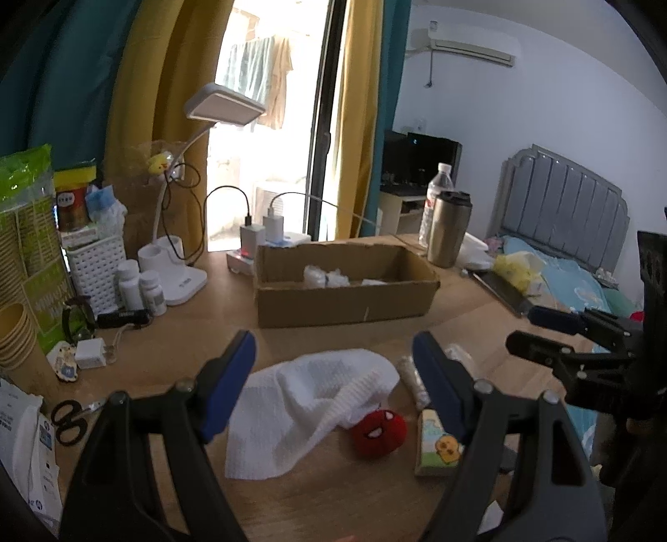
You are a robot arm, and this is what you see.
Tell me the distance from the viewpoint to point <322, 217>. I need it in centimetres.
150.0 cm.
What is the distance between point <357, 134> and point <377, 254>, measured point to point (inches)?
31.4 in.
